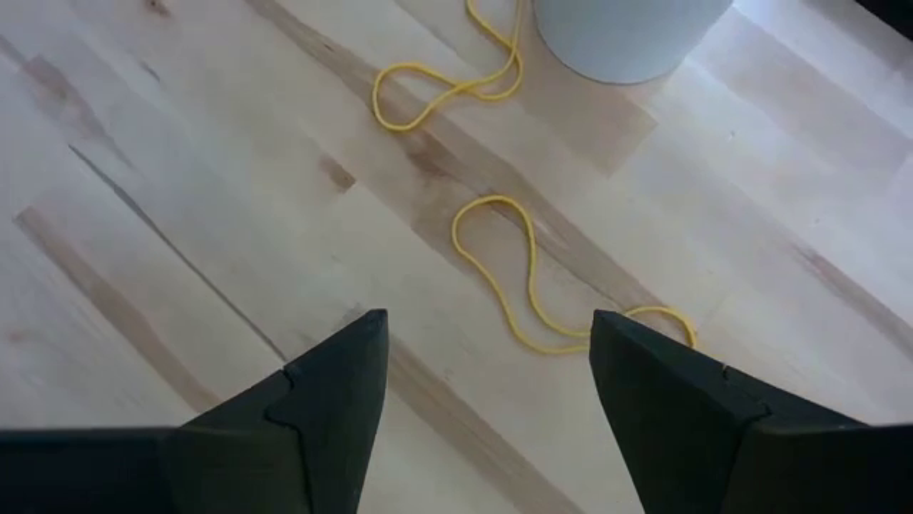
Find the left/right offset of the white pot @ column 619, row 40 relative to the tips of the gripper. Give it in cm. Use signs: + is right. 6.6
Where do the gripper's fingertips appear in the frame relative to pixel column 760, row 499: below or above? above
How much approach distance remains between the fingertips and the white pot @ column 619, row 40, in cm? 14.0
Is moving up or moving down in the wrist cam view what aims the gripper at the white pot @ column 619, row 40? up
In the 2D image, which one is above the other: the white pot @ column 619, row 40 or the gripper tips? the white pot @ column 619, row 40
